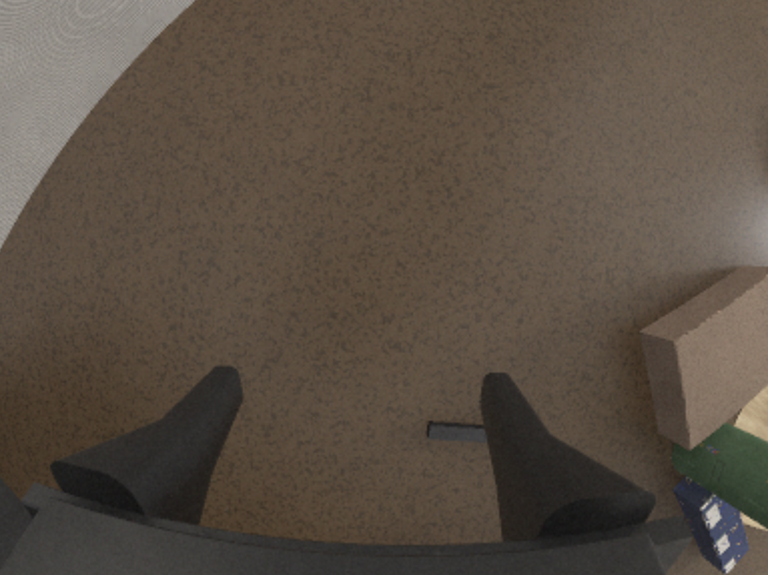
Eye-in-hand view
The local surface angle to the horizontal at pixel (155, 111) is 0°.
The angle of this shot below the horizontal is 83°.
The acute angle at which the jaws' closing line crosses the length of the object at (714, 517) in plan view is 51°.
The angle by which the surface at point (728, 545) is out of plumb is 89°.
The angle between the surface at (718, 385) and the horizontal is 0°.
